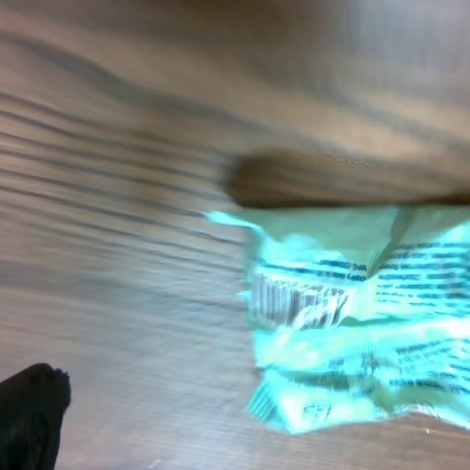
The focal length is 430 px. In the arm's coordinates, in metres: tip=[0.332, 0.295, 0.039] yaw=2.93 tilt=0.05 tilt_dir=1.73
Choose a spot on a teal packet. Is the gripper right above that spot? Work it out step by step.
Teal packet: at (410, 298)
Where the gripper would land: (279, 318)
Offset right in the picture ≈ 0.037 m
Offset up in the picture ≈ 0.003 m
Picture right, in the arm's axes = (cos(yaw), sin(yaw)) = (cos(2.93), sin(2.93)) = (-0.978, 0.210)
Picture up, in the arm's axes = (-sin(yaw), cos(yaw)) = (-0.210, -0.978)
Move = offset right × picture right + offset up × picture up = 0.037 × (-0.978, 0.210) + 0.003 × (-0.210, -0.978) = (-0.037, 0.005) m
Goal = tip + move = (0.332, 0.295) + (-0.037, 0.005) = (0.295, 0.300) m
Length of the move = √((-0.037)² + 0.005²) = 0.037 m
Lined up (within 0.02 m)? 0.037 ≥ 0.02, so no
